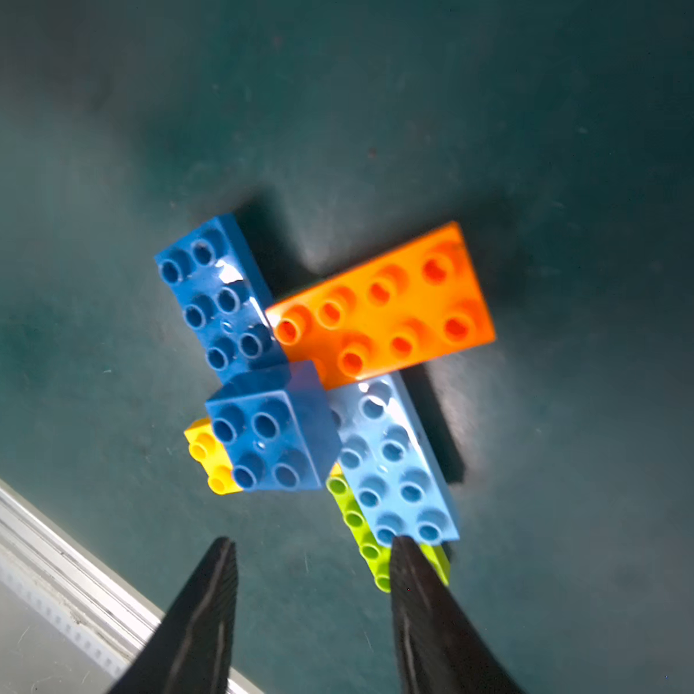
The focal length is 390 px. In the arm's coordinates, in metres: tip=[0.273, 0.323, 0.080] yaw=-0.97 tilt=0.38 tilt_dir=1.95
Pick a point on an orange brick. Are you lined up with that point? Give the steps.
Orange brick: at (399, 312)
Going straight down, the gripper lands at: (340, 467)
Gap right in the picture: about 0.013 m
Gap up in the picture: about 0.048 m
Picture right, in the arm's axes = (cos(yaw), sin(yaw)) = (cos(-0.97), sin(-0.97)) = (0.565, -0.825)
Picture up, in the arm's axes = (-sin(yaw), cos(yaw)) = (0.825, 0.565)
Move = gap right * picture right + gap up * picture up = 0.013 * (0.565, -0.825) + 0.048 * (0.825, 0.565) = (0.047, 0.016) m
Goal = tip + move = (0.273, 0.323) + (0.047, 0.016) = (0.320, 0.339) m
Length of the move = sqrt(0.047^2 + 0.016^2) = 0.050 m
Lined up (within 0.02 m)? 0.050 >= 0.02, so no
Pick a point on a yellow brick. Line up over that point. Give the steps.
Yellow brick: at (207, 451)
Going straight down, the gripper lands at: (340, 467)
Gap right in the picture: about -0.061 m
Gap up in the picture: about -0.019 m (measured in the arm's xy plane; from this camera angle, the point appears above the landing spot)
Picture right, in the arm's axes = (cos(yaw), sin(yaw)) = (cos(-0.97), sin(-0.97)) = (0.565, -0.825)
Picture up, in the arm's axes = (-sin(yaw), cos(yaw)) = (0.825, 0.565)
Move = gap right * picture right + gap up * picture up = -0.061 * (0.565, -0.825) + (-0.019) * (0.825, 0.565) = (-0.050, 0.040) m
Goal = tip + move = (0.273, 0.323) + (-0.050, 0.040) = (0.223, 0.363) m
Length of the move = sqrt((-0.050)^2 + 0.040^2) = 0.064 m
Lined up to begin with (within 0.02 m)? 0.064 >= 0.02, so no
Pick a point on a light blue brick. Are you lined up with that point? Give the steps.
Light blue brick: at (392, 471)
Going straight down, the gripper lands at: (340, 467)
Gap right in the picture: about 0.015 m
Gap up in the picture: about -0.008 m
Picture right, in the arm's axes = (cos(yaw), sin(yaw)) = (cos(-0.97), sin(-0.97)) = (0.565, -0.825)
Picture up, in the arm's axes = (-sin(yaw), cos(yaw)) = (0.825, 0.565)
Move = gap right * picture right + gap up * picture up = 0.015 * (0.565, -0.825) + (-0.008) * (0.825, 0.565) = (0.002, -0.017) m
Goal = tip + move = (0.273, 0.323) + (0.002, -0.017) = (0.275, 0.306) m
Length of the move = sqrt(0.002^2 + (-0.017)^2) = 0.017 m
Lined up (within 0.02 m)? 0.017 < 0.02, so yes
